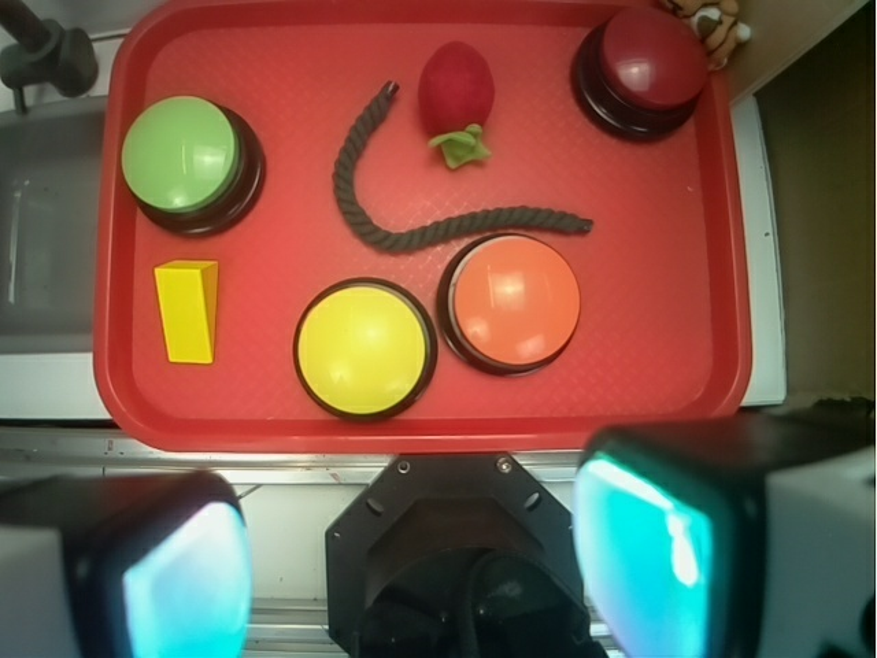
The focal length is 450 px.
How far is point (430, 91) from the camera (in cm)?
25.6
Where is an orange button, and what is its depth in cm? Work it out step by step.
Location: (511, 303)
Opposite edges: (439, 312), (579, 296)
Size in the image = sqrt((579 - 439)^2 + (312 - 296)^2) = 141 px
Actual size ≈ 7.9 cm
Depth = focal length * actual size / size in the image = 450 * 7.9 / 141 = 25.2 cm
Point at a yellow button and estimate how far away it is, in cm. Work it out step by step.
Location: (365, 348)
Opposite edges: (295, 349), (436, 349)
Size in the image = 436 - 295 = 141 px
Actual size ≈ 7.9 cm
Depth = focal length * actual size / size in the image = 450 * 7.9 / 141 = 25.2 cm
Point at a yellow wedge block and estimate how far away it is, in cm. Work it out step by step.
Location: (187, 309)
Opposite edges: (161, 312), (215, 312)
Size in the image = 215 - 161 = 54 px
Actual size ≈ 3.1 cm
Depth = focal length * actual size / size in the image = 450 * 3.1 / 54 = 25.8 cm
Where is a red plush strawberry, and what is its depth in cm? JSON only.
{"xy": [458, 85], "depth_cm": 25.1}
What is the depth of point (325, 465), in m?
0.274
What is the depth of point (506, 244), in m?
0.251
